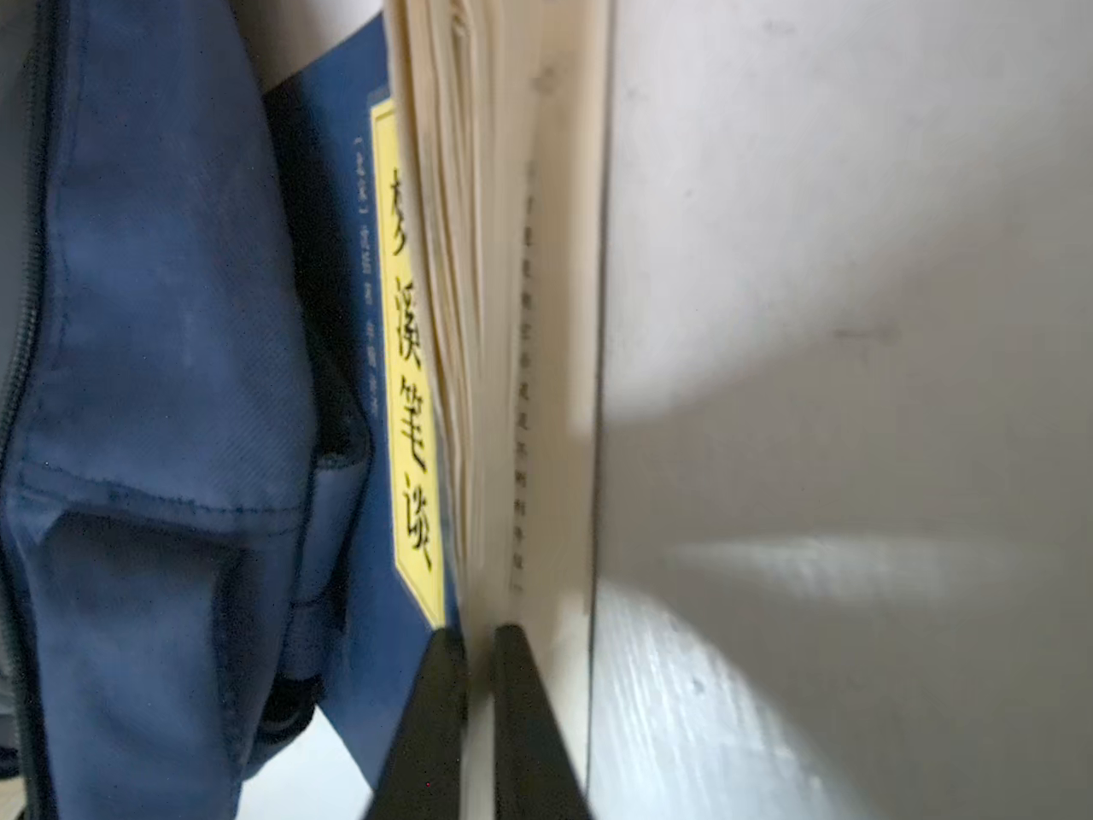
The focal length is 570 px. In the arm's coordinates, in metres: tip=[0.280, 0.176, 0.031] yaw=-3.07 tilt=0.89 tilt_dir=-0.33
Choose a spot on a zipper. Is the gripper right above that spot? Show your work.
Zipper: pixel (40, 85)
Spot straight below the gripper: (554, 611)
Gap right in the picture ≈ -0.088 m
Gap up in the picture ≈ 0.094 m
Picture right, in the arm's axes = (cos(yaw), sin(yaw)) = (cos(-3.07), sin(-3.07)) = (-0.997, -0.072)
Picture up, in the arm's axes = (-sin(yaw), cos(yaw)) = (0.072, -0.997)
Move = gap right * picture right + gap up * picture up = -0.088 * (-0.997, -0.072) + 0.094 * (0.072, -0.997) = (0.095, -0.087) m
Target = tip + move = (0.280, 0.176) + (0.095, -0.087) = (0.375, 0.089) m
Length of the move = sqrt(0.095^2 + (-0.087)^2) = 0.129 m
Lined up (within 0.02 m)? 0.129 >= 0.02, so no
